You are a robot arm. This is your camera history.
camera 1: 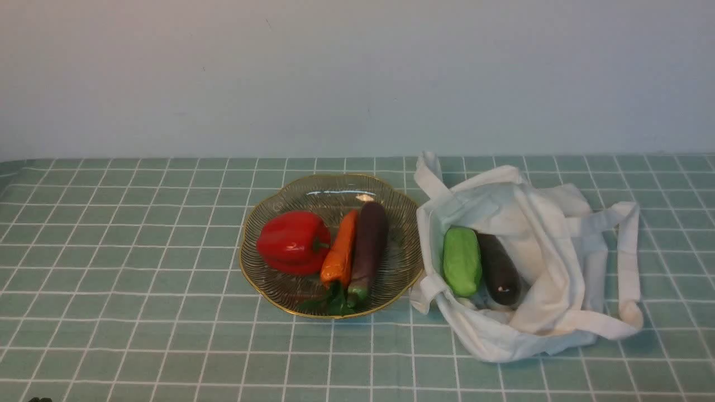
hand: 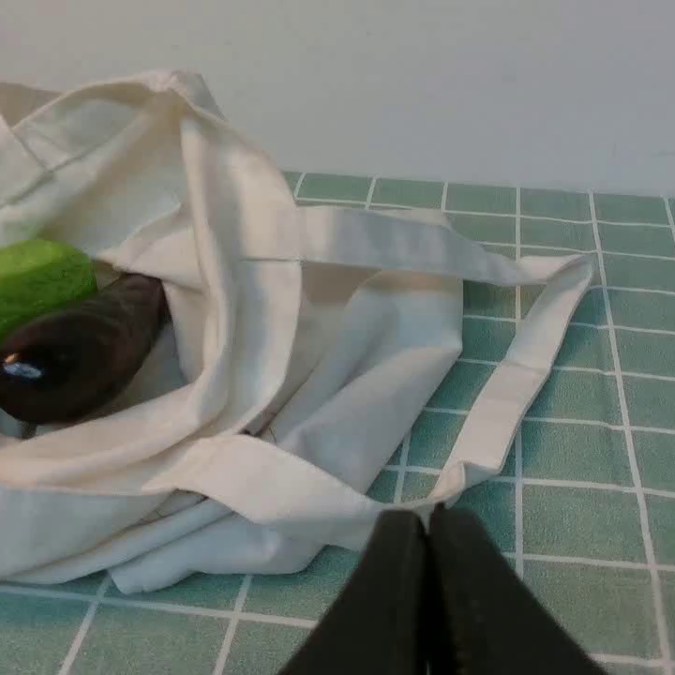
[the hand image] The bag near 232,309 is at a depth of 32.6 centimeters.
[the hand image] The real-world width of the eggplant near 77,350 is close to 4.0 centimeters.
